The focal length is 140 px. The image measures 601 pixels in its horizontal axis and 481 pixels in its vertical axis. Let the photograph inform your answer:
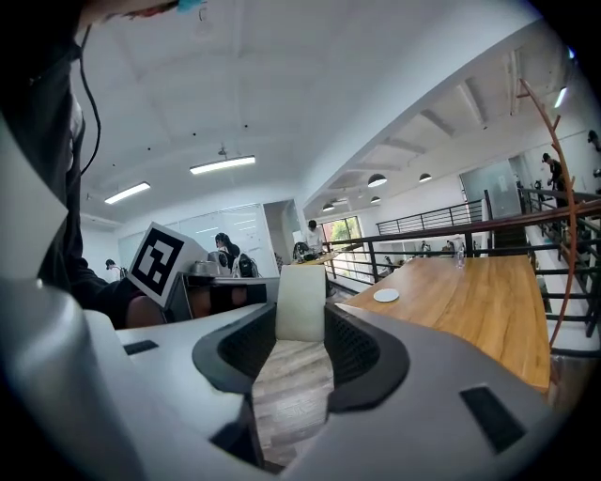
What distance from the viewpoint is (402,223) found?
658.6 centimetres

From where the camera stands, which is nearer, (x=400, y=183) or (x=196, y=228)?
(x=196, y=228)

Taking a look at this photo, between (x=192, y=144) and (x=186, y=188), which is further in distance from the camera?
(x=186, y=188)

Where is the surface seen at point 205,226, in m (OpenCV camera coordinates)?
(-2.298, -0.243, 3.042)

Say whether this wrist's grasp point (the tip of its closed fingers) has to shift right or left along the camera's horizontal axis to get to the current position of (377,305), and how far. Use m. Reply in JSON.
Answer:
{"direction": "right", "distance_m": 0.424}

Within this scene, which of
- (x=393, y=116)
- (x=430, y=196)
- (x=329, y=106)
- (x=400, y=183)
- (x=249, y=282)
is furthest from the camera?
(x=400, y=183)

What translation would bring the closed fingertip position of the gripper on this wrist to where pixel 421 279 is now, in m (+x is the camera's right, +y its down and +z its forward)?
(0.800, 0.228, 0.646)

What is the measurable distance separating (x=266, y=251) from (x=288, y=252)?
7.808ft

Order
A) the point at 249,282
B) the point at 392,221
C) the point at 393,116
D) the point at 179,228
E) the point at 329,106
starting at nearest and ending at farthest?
the point at 249,282 < the point at 393,116 < the point at 329,106 < the point at 179,228 < the point at 392,221

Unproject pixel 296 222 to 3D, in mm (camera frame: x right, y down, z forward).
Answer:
(-132, -431, 4106)

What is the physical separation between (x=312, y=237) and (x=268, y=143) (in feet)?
8.010

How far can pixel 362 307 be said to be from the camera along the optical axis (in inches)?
28.14

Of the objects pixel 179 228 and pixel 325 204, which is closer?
pixel 179 228

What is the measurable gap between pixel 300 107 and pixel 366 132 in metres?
1.710

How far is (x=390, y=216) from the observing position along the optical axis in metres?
7.269

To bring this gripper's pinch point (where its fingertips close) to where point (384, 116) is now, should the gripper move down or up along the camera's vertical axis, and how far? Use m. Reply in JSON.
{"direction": "up", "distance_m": 1.301}

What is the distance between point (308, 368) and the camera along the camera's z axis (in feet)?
3.394

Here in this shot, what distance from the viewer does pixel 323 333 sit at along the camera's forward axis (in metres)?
0.094

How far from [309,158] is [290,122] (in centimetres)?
88.1

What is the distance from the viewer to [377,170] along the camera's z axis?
534.9 cm

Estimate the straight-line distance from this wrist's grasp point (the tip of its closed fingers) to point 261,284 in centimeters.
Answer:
3.5

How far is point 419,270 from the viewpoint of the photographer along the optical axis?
2.885 ft

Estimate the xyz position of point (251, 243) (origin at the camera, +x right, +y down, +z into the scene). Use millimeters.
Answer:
(-1208, 166, 3353)

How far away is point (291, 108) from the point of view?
2.175m

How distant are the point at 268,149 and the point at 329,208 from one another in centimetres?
349.5

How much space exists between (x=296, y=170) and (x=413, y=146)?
4.655 m

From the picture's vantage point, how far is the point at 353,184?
659.1 cm
